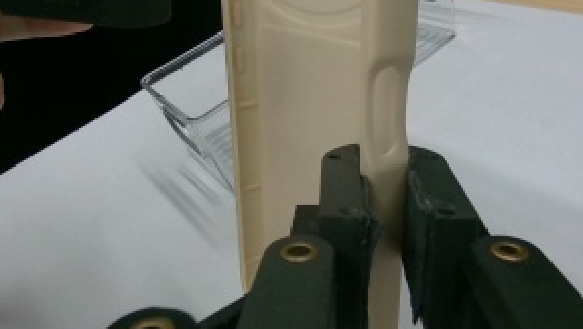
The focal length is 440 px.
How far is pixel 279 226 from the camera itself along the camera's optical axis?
15.2cm

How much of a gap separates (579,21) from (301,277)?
39.6cm

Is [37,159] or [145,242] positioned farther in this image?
[37,159]

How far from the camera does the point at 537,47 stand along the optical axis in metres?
0.338

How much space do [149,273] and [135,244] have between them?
0.111ft

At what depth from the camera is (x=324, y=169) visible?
9.0 cm

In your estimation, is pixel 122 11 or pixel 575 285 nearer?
pixel 122 11

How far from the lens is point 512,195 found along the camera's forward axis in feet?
0.803

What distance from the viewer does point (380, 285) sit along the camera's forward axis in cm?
9.4

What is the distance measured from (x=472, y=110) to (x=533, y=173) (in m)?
0.074

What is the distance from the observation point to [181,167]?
0.375 m

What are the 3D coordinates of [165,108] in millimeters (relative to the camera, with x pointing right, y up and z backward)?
(-87, 39, -320)

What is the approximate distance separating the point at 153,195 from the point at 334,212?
30.6 cm

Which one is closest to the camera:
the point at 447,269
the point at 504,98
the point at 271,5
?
the point at 447,269

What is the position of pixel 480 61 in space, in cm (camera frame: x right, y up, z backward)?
(15.6, 8.5, -34.8)

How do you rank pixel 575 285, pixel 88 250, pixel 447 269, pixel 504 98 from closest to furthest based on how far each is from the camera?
1. pixel 447 269
2. pixel 575 285
3. pixel 504 98
4. pixel 88 250

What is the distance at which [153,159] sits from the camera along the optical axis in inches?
15.62

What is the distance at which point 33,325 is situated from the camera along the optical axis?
0.981 ft

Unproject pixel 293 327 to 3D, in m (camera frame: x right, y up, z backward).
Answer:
(0.000, -0.020, -0.054)

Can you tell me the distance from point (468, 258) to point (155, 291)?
0.252 metres

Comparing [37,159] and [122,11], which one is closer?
[122,11]

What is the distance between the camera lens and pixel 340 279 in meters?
0.076

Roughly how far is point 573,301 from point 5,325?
1.133 feet
